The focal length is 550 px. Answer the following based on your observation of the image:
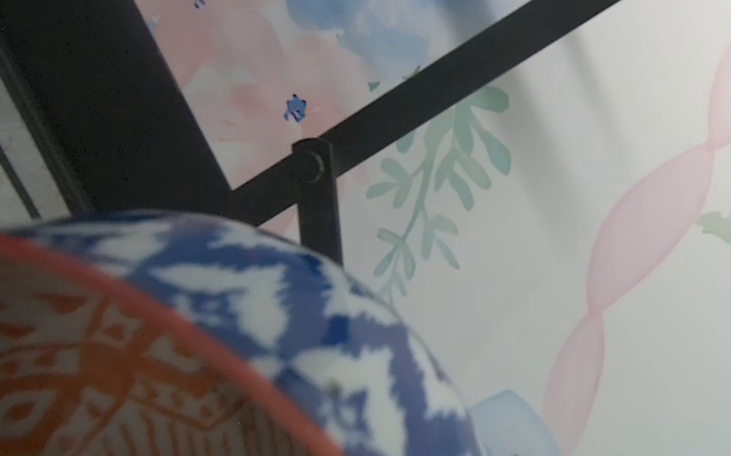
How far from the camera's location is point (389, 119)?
0.154m

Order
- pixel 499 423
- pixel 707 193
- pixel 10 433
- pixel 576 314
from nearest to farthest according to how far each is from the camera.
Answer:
pixel 10 433 → pixel 707 193 → pixel 576 314 → pixel 499 423

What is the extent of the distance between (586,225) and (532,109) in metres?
0.060

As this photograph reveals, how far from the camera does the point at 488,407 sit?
0.288m

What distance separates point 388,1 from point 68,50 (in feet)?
0.452

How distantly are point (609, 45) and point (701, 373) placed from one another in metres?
0.162

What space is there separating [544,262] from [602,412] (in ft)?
0.263

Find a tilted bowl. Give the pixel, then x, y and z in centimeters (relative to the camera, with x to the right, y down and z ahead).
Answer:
(85, 455), at (-5.5, 4.3, 13.5)

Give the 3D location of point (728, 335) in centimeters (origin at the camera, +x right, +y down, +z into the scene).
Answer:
(18.1, 5.2, 24.7)

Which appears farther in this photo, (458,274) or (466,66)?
(458,274)

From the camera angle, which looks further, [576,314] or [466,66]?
[576,314]

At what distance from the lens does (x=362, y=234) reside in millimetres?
288

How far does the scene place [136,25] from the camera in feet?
0.575

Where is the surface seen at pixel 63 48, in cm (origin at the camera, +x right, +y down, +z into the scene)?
(-8.3, -5.0, 17.9)

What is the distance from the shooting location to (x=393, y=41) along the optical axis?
26.7 centimetres

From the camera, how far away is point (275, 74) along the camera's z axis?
0.933ft

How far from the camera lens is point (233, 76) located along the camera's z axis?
29.0 centimetres

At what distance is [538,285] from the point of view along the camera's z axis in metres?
0.269
